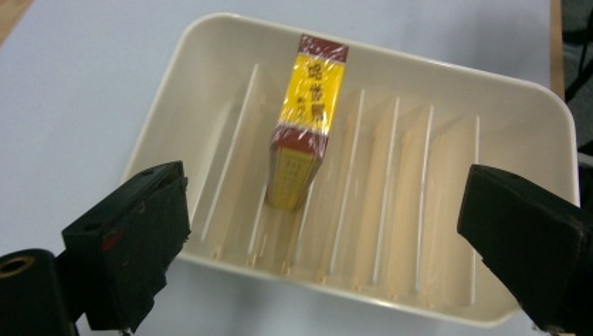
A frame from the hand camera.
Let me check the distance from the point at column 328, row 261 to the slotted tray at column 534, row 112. 170 millimetres.
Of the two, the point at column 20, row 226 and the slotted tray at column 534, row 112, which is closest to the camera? The slotted tray at column 534, row 112.
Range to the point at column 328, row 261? 229 millimetres.
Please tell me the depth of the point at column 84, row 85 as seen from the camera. 273 millimetres.
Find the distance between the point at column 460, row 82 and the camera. 197 millimetres.
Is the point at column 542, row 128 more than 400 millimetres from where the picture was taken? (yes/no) No.
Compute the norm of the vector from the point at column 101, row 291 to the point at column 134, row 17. 319 millimetres.
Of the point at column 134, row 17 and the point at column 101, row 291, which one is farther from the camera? The point at column 134, row 17.
